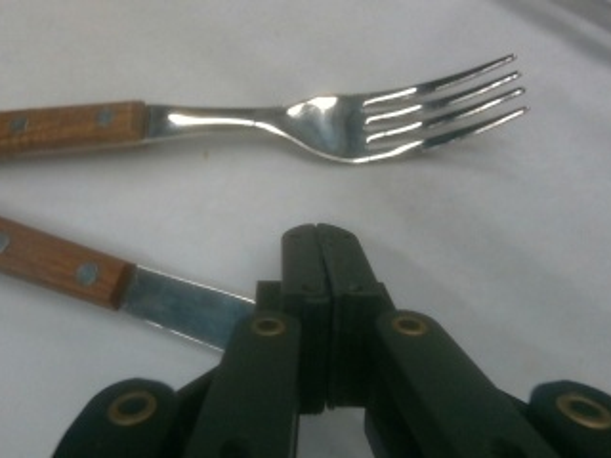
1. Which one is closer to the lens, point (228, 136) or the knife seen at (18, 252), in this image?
The knife seen at (18, 252), it seems.
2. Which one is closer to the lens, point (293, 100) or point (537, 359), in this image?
Point (537, 359), it seems.
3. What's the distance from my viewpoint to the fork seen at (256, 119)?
0.126 m, roughly.
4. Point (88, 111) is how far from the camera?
I'd say 0.117 m.
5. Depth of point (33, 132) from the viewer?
About 0.116 m from the camera.
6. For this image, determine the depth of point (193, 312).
Close to 0.109 m.
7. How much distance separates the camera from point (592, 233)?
Roughly 0.118 m.
